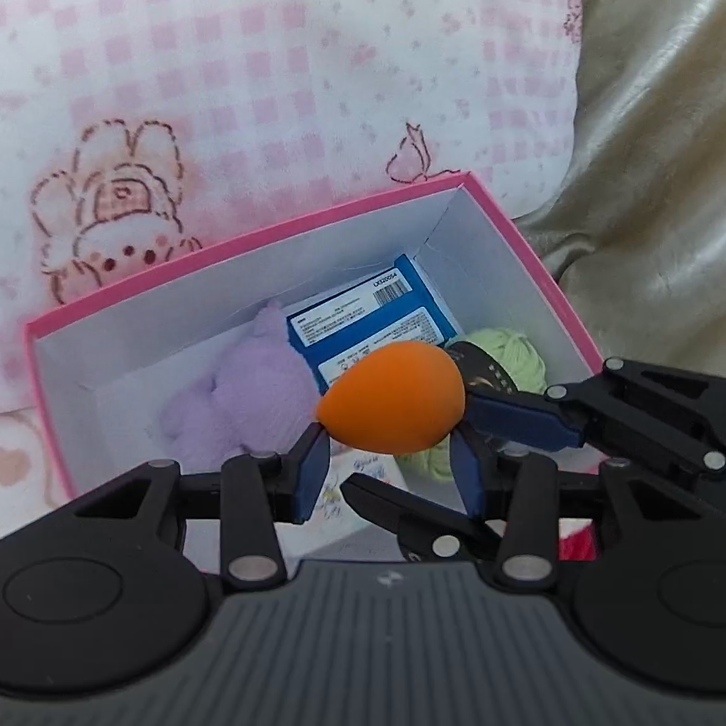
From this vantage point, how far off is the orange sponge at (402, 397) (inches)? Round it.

6 in

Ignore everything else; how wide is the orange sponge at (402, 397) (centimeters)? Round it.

4 cm

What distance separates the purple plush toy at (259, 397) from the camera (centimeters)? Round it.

26 cm

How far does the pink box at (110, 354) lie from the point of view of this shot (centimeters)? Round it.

24 cm

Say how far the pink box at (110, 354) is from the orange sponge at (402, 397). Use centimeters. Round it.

20 cm

